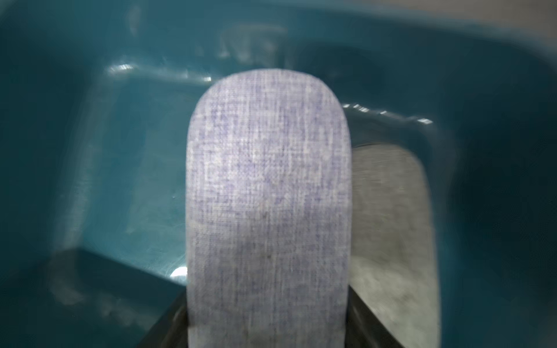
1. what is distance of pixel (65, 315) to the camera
Roughly 15.5 centimeters from the viewpoint.
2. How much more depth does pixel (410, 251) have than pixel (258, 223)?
That's about 4.9 centimeters.
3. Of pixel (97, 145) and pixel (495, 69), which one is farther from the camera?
It's pixel (97, 145).
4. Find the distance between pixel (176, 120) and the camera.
17.3 centimeters, roughly.
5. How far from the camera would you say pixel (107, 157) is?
The camera is 17.5 centimeters from pixel (107, 157).
